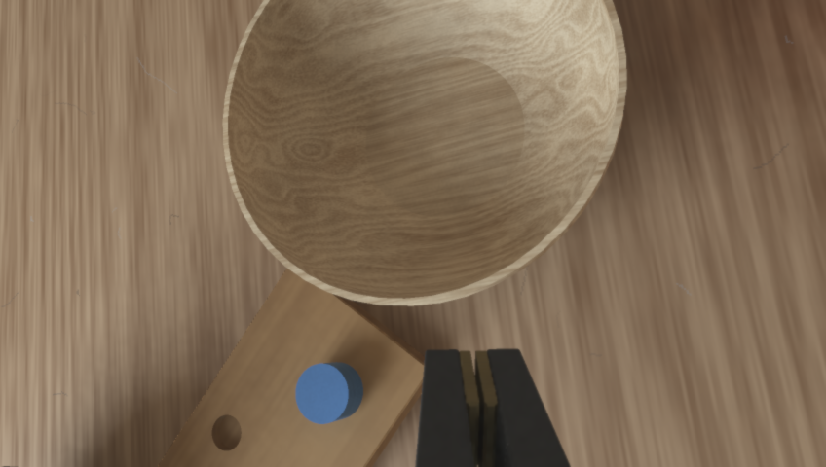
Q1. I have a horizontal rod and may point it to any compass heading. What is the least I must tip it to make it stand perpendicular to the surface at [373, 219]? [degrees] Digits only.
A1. 59

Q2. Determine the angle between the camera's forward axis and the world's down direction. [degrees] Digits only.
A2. 21

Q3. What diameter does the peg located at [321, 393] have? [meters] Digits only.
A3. 0.017

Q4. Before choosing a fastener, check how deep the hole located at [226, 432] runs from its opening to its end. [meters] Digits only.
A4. 0.004

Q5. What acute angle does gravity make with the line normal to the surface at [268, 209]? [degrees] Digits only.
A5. 76

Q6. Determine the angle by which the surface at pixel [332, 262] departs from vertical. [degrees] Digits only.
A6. 30

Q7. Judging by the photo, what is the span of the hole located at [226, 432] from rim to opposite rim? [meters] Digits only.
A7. 0.011

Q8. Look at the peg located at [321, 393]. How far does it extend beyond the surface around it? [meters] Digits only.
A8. 0.011

